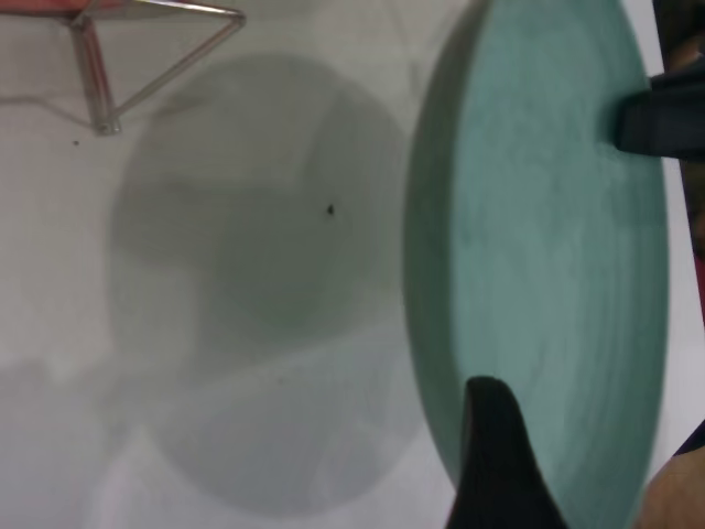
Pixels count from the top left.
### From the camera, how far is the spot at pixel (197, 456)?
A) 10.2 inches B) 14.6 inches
A) 10.2 inches

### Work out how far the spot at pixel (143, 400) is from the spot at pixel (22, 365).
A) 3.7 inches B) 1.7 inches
B) 1.7 inches

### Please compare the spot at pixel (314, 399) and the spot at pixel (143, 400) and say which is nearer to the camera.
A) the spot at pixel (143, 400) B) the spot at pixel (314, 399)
A) the spot at pixel (143, 400)

